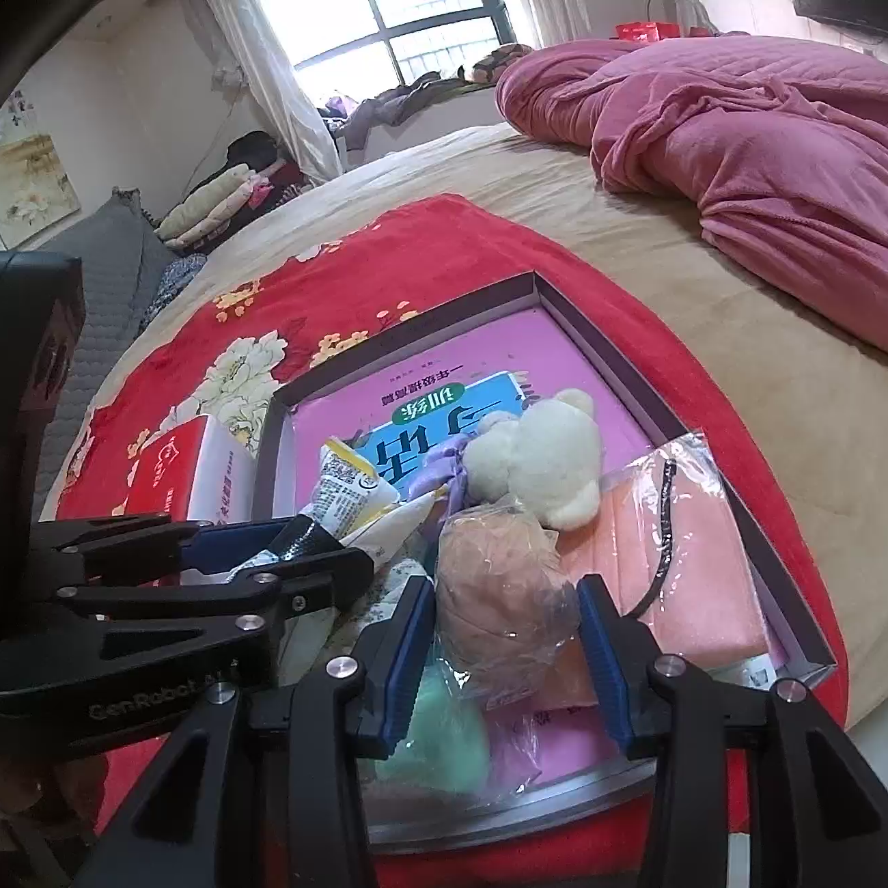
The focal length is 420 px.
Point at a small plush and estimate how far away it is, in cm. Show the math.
Pixel: (543, 458)
Edges: (468, 479), (601, 453)
Size in pixels = √((601 - 468)² + (479 - 453)²) = 136 px
Actual size ≈ 5.6 cm
Distance = focal length × actual size / size in pixels = 420 × 5.6 / 136 = 17.3 cm
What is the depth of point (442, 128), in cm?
201.3
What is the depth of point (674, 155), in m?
0.300
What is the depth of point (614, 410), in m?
0.226
